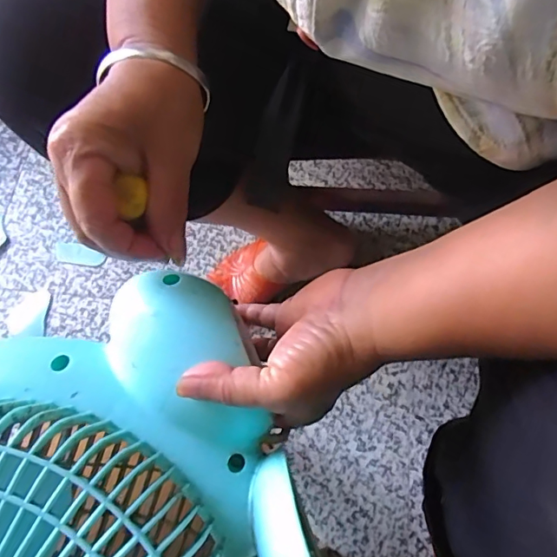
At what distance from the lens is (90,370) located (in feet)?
0.926

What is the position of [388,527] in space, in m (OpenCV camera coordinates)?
(0.121, 0.275, 0.544)

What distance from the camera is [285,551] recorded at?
8.42 inches

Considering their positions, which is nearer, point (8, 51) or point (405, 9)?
point (405, 9)

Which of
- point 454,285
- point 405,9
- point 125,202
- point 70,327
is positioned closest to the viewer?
point 405,9

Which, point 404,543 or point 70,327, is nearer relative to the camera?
point 404,543

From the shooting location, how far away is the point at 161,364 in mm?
261

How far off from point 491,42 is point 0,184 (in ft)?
2.608

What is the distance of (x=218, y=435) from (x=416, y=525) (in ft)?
1.223

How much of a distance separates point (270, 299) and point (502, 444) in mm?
414

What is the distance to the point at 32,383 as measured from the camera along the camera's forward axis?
0.274 m

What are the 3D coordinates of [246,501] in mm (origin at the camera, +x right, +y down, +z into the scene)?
(-17, 120, 267)

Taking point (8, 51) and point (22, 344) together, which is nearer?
point (22, 344)

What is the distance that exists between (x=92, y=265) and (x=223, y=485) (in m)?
0.502

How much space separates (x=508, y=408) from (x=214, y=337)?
0.153 meters

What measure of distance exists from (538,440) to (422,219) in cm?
50.6

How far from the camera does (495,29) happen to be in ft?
0.425

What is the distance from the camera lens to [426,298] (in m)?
0.220

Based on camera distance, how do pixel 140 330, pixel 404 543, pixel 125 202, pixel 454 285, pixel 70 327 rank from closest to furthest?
pixel 454 285, pixel 125 202, pixel 140 330, pixel 404 543, pixel 70 327

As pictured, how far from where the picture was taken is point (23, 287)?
0.688 meters

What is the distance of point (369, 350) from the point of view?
23.6 centimetres

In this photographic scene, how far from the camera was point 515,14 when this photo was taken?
0.401 ft

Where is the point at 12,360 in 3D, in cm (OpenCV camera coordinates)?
(-15.1, 4.6, 28.1)
